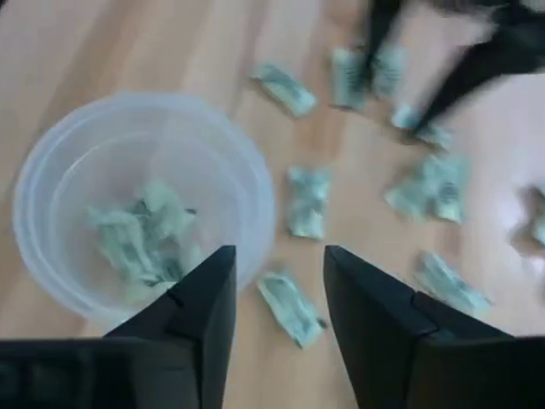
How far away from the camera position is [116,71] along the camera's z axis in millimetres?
264

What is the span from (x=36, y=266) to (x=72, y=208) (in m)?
0.059

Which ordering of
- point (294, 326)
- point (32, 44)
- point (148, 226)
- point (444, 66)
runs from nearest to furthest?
point (148, 226)
point (294, 326)
point (32, 44)
point (444, 66)

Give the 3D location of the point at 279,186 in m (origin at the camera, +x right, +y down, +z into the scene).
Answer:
(0.005, -0.013, 0.269)

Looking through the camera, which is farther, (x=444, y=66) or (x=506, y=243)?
(x=444, y=66)

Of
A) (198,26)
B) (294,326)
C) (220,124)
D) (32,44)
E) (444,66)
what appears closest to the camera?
(220,124)

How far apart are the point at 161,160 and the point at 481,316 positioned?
25.2cm

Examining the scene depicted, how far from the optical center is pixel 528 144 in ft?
1.183

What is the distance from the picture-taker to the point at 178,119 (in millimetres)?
179

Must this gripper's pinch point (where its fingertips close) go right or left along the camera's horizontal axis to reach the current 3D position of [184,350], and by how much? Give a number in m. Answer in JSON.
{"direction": "left", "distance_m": 0.017}

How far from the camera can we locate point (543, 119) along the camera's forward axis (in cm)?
38.0

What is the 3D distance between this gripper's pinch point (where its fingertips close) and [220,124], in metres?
0.092

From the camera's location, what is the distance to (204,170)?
0.205m

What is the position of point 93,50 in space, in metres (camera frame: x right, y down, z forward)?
(-0.133, -0.114, 0.265)

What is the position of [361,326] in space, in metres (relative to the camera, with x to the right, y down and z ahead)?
(0.019, 0.026, 0.081)

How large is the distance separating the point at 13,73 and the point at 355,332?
0.911ft

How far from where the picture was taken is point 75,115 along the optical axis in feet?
0.512

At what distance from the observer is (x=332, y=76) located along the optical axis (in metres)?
0.321

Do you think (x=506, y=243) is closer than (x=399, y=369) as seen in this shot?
No

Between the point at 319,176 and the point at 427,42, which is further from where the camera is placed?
the point at 427,42

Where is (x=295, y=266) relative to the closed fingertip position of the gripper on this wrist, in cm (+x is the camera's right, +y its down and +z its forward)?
(1.1, 2.4, 14.2)

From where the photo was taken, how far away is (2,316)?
19.2cm

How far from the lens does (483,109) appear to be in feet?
1.182

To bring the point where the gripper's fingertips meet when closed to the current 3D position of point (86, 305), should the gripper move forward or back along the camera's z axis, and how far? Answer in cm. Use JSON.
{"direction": "forward", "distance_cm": 2.2}

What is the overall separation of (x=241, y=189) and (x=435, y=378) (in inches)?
5.54

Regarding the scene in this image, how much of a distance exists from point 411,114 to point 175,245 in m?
0.234

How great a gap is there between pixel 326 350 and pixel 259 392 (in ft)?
0.163
